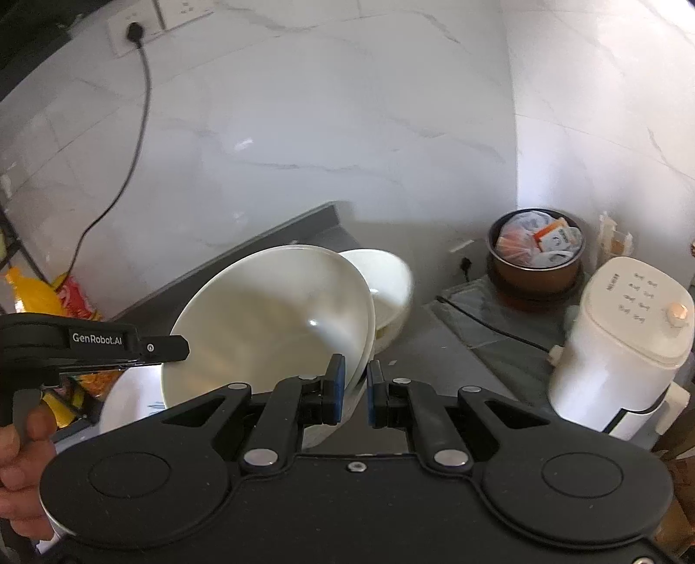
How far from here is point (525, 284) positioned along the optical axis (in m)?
0.622

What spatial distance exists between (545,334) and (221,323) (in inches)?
25.09

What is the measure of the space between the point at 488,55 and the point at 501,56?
0.047 metres

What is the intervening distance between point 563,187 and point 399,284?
2.059ft

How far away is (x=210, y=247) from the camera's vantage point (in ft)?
1.861

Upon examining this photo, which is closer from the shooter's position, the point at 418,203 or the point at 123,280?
the point at 123,280

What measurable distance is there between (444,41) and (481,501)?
2.495 feet

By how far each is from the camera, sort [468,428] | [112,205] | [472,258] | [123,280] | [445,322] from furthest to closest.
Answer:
1. [472,258]
2. [445,322]
3. [123,280]
4. [112,205]
5. [468,428]

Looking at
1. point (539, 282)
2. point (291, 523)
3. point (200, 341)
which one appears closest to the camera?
point (291, 523)

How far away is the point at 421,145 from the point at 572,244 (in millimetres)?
398

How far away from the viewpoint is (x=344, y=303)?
20.1 cm

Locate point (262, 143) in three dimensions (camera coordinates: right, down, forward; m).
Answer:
(-0.164, -0.250, 0.512)

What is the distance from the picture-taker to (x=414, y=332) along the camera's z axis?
39.8 cm

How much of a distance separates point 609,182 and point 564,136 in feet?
0.514

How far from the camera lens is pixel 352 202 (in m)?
0.654

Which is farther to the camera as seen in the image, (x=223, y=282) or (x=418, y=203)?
(x=418, y=203)

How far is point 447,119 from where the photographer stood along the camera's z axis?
0.637 metres

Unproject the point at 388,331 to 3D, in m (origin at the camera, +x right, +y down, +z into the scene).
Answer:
(0.034, 0.047, 0.330)

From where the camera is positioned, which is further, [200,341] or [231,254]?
[231,254]

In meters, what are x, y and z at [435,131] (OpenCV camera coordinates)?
(0.177, -0.342, 0.642)

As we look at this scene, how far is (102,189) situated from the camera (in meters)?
0.413

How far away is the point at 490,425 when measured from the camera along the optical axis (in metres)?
0.066

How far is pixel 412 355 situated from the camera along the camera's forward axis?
14.73 inches
